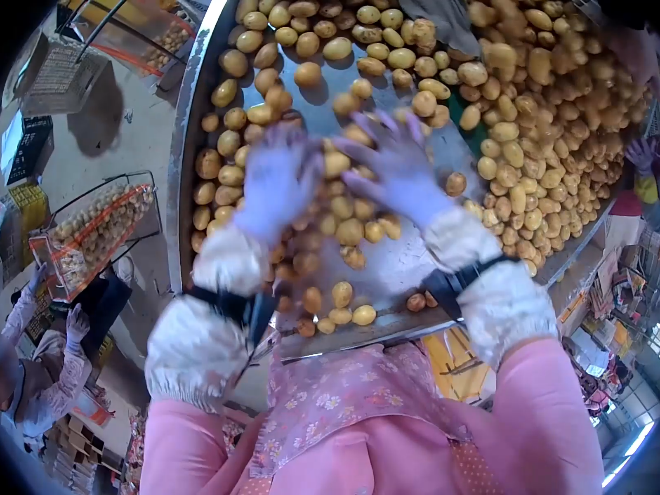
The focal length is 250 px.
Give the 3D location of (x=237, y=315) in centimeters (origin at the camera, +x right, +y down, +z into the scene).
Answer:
(-10.8, 7.8, 27.5)

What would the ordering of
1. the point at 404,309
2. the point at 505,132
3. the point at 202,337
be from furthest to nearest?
the point at 404,309 → the point at 505,132 → the point at 202,337

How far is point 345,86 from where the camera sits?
1.118 ft

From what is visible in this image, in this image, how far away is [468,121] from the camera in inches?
13.73

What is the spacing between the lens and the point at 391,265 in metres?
0.488

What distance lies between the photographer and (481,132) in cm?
38.3

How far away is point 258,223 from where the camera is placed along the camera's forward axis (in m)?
0.298

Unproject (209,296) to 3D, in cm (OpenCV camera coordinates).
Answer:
(-13.6, 5.3, 25.8)

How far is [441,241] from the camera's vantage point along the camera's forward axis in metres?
0.304

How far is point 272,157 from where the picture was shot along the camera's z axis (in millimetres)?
306

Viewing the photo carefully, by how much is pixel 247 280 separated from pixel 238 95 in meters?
0.292

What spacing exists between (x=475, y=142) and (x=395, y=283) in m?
0.332

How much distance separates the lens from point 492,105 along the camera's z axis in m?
0.329

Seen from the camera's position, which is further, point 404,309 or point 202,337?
point 404,309

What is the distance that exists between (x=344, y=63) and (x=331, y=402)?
46.0cm

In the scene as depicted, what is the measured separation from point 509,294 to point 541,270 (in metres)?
0.429

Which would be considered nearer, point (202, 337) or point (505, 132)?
point (202, 337)

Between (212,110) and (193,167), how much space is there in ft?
0.333

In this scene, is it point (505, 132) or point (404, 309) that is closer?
point (505, 132)

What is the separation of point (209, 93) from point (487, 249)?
0.453 metres

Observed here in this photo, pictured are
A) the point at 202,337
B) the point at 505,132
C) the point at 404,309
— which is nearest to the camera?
the point at 202,337

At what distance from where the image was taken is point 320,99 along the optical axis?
0.350 metres

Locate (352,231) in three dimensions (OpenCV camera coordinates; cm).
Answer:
(3.6, -2.6, 41.6)
